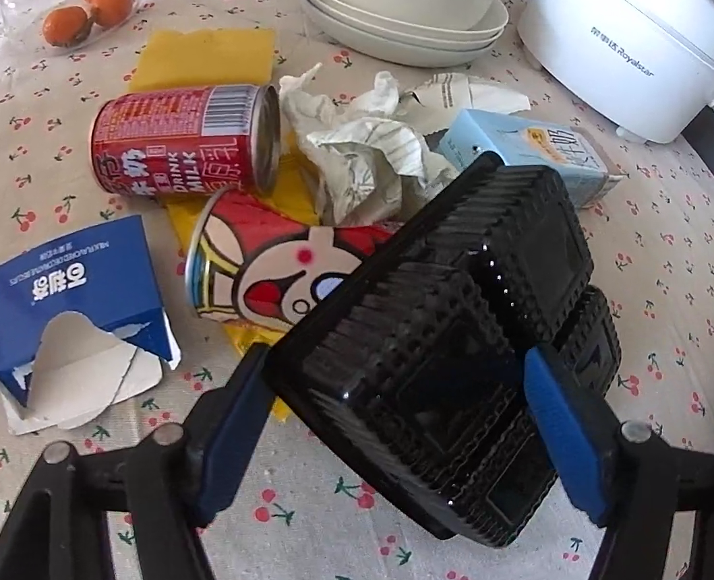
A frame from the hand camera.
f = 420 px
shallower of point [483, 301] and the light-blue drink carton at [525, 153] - Point [483, 301].
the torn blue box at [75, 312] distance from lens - 137 mm.
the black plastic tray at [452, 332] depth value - 95 mm.
